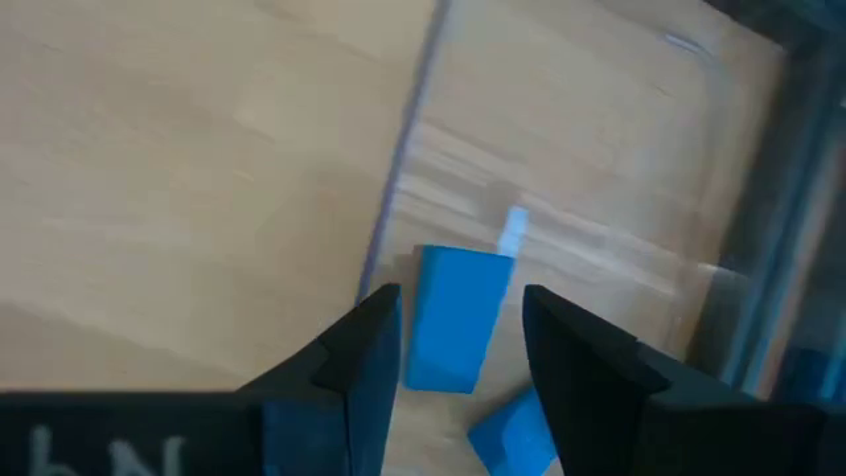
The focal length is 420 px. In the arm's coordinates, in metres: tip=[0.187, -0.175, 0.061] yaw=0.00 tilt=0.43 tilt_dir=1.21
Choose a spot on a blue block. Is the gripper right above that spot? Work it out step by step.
Blue block: at (463, 283)
Spot straight below the gripper: (432, 294)
Gap right in the image ≈ 0.011 m
Gap up in the image ≈ 0.004 m
Image right, in the arm's axes = (cos(yaw), sin(yaw)) = (cos(0.00), sin(0.00)) = (1.000, 0.000)
Image up, in the arm's axes = (-sin(yaw), cos(yaw)) = (0.000, 1.000)
Move = gap right × image right + gap up × image up = 0.011 × (1.000, 0.000) + 0.004 × (0.000, 1.000) = (0.011, 0.004) m
New position = tip + move = (0.187, -0.175) + (0.011, 0.004) = (0.198, -0.171) m
Distance to move = √(0.011² + 0.004²) = 0.012 m
Lined up (within 0.02 m)? 0.012 < 0.02, so yes
